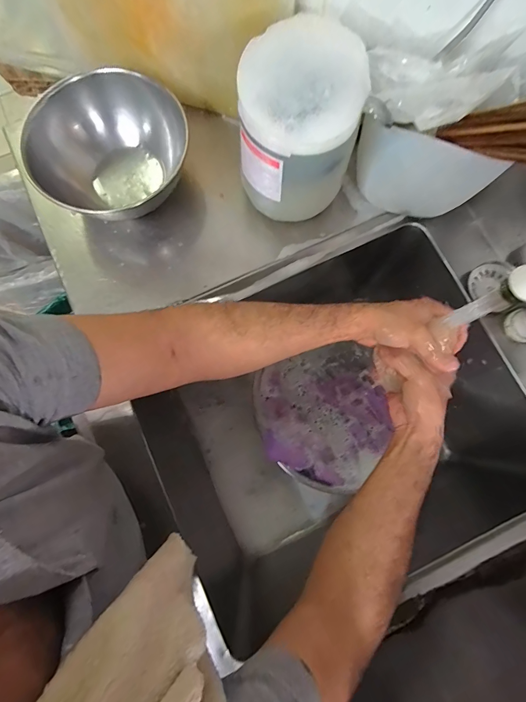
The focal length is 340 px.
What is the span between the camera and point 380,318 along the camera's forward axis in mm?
376

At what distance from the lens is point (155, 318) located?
0.310 metres

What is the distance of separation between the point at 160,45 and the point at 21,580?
24.98 inches

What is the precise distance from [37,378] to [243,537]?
0.610 metres

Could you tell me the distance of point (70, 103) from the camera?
49.4 centimetres

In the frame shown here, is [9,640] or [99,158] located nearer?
[9,640]

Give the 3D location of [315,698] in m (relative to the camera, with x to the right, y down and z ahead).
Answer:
(0.036, 0.240, 0.237)

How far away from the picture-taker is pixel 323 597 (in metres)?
0.304

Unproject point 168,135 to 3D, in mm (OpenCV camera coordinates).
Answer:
(-136, -309, 493)

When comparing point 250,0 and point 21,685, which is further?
point 250,0

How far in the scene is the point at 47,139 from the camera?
1.536 feet

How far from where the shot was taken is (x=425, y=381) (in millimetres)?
373

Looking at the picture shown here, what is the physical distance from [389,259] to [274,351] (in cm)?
35.8

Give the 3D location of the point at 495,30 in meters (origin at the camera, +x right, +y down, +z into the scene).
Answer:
(0.250, -0.345, 0.369)

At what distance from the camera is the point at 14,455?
203 millimetres

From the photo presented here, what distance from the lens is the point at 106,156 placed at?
543 mm

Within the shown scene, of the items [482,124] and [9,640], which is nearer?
[9,640]

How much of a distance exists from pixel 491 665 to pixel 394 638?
11.1cm

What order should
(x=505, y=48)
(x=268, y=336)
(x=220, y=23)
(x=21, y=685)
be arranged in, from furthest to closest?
1. (x=220, y=23)
2. (x=505, y=48)
3. (x=268, y=336)
4. (x=21, y=685)

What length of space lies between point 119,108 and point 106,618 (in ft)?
1.963

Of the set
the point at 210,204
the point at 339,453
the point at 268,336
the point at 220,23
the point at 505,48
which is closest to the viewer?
the point at 268,336

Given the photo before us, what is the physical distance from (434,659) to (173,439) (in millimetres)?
564

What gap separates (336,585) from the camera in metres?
0.306
